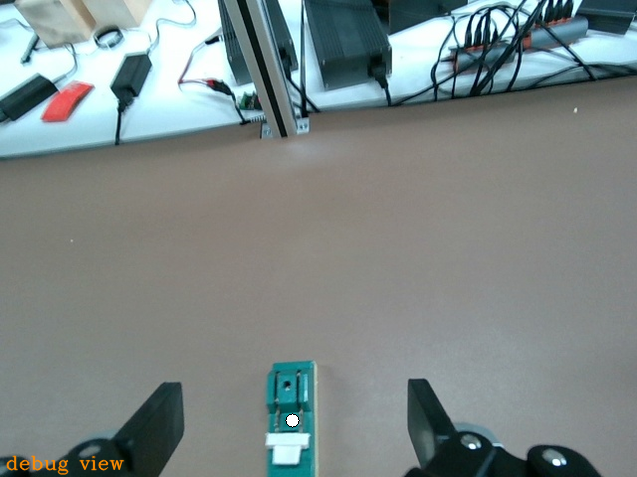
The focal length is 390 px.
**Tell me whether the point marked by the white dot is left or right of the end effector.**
Left

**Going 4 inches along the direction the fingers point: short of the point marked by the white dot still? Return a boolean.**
True

